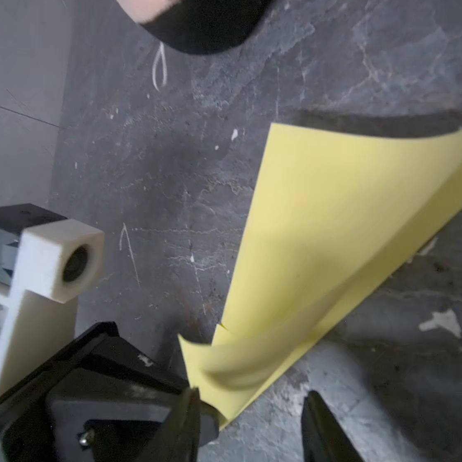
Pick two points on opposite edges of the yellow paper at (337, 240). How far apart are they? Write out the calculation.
Physical size ≈ 7.9 cm
Opposite edges: (262, 159), (378, 285)
Apparent size = √((378 - 262)² + (285 - 159)²) = 171 px
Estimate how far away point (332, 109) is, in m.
0.121
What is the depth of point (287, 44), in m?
0.142
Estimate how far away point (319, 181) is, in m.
0.119
